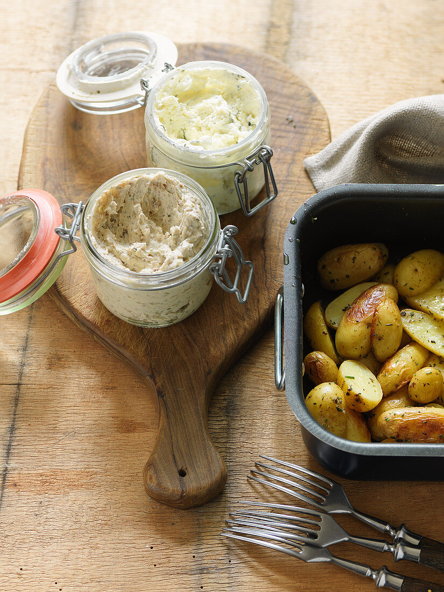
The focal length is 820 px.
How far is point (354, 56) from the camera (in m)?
0.690
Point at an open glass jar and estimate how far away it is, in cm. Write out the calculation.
Pixel: (141, 84)
Edge pixels: (79, 47), (276, 193)
Size in the image = sqrt((276 - 79)**2 + (193 - 47)**2) = 245 px
Physical size ~ 17.5 cm
Distance from the camera = focal length * physical size / size in the image = 820 * 17.5 / 245 = 58.6 cm
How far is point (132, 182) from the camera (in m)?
0.519
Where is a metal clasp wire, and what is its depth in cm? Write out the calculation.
Pixel: (221, 261)
Edge pixels: (225, 226), (241, 303)
Size in the image = sqrt((241 - 225)**2 + (303 - 226)**2) = 79 px
Physical size ~ 5.0 cm
Distance from the camera = focal length * physical size / size in the image = 820 * 5.0 / 79 = 51.9 cm
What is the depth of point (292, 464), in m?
0.511
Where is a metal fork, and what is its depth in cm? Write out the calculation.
Pixel: (315, 530)
Edge pixels: (231, 512), (420, 552)
Size in the image = sqrt((420 - 231)**2 + (552 - 512)**2) = 193 px
Physical size ~ 11.4 cm
Distance from the camera = focal length * physical size / size in the image = 820 * 11.4 / 193 = 48.4 cm
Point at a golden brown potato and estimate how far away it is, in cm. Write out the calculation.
Pixel: (361, 321)
Edge pixels: (342, 356), (382, 283)
Size in the image = sqrt((382 - 342)**2 + (356 - 283)**2) = 83 px
Physical size ~ 5.1 cm
Distance from the camera = focal length * physical size / size in the image = 820 * 5.1 / 83 = 50.4 cm
